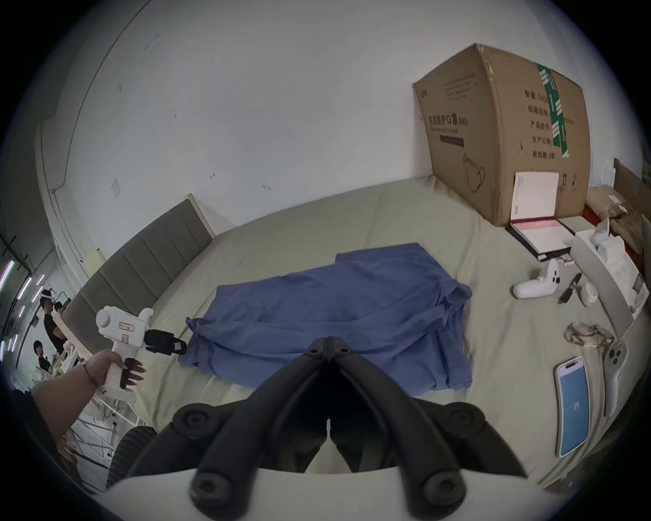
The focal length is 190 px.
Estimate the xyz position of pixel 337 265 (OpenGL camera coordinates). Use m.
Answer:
(0.030, -0.010, -0.458)

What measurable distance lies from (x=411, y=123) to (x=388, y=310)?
0.94m

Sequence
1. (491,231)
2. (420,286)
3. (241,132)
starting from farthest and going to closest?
1. (241,132)
2. (491,231)
3. (420,286)

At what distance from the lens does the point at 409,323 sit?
259 millimetres

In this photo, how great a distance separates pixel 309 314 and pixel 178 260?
105.0 cm

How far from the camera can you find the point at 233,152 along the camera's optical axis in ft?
3.05

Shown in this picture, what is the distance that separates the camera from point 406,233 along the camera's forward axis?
50.4 cm

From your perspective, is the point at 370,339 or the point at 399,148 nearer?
the point at 370,339

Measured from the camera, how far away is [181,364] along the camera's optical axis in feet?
1.19

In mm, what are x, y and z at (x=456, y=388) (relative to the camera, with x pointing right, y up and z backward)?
(172, -169, -177)

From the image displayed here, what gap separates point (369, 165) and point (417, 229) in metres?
0.57

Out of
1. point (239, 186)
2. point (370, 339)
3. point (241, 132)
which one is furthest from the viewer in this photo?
point (239, 186)

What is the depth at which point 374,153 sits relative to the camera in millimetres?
868

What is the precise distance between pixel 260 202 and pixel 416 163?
3.054 feet

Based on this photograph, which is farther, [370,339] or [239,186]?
[239,186]

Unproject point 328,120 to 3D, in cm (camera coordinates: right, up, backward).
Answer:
(1.5, 69.6, -79.5)

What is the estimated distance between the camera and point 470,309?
0.27 m

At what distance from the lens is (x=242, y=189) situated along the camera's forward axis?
107.2 centimetres

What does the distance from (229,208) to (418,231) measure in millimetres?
1159

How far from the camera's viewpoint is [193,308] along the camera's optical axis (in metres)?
0.56

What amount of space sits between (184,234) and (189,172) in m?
0.44

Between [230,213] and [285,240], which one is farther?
[230,213]

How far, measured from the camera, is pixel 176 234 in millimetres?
968
